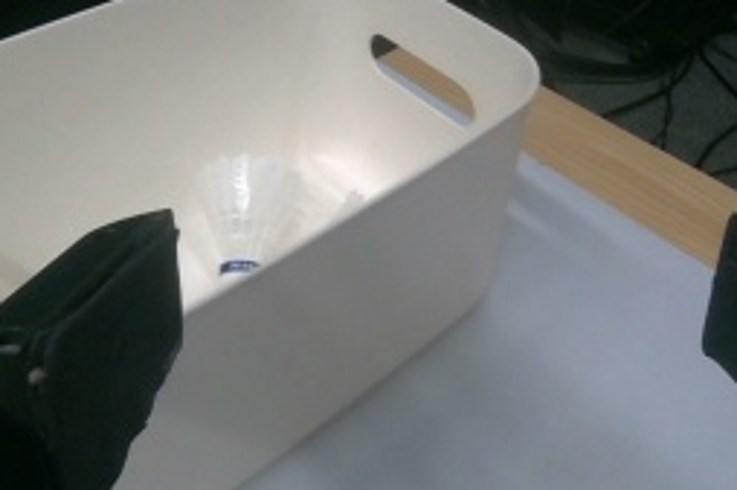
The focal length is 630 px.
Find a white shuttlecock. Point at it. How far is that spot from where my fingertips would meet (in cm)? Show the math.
Where the fingertips would meet: at (428, 247), depth ≈ 11.2 cm
White shuttlecock: at (250, 184), depth ≈ 41.5 cm
Ahead = object depth − fingertip depth = 41.5 − 11.2 = 30.3 cm
Right of the fingertips ≈ -9.3 cm
Down from the fingertips ≈ -2.4 cm
Total distance = √(ahead² + right² + down²) = √(30.3² + (-9.3)² + (-2.4)²) = 31.8 cm
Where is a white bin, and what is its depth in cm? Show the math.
Pixel: (44, 137)
Edge pixels: (107, 4), (270, 460)
Size in pixels = √((270 − 107)² + (460 − 4)²) = 484 px
Real size ≈ 22.6 cm
Distance = focal length × real size / size in pixels = 630 × 22.6 / 484 = 29.4 cm
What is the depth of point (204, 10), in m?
0.332
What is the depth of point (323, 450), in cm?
29.9
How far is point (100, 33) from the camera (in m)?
0.304
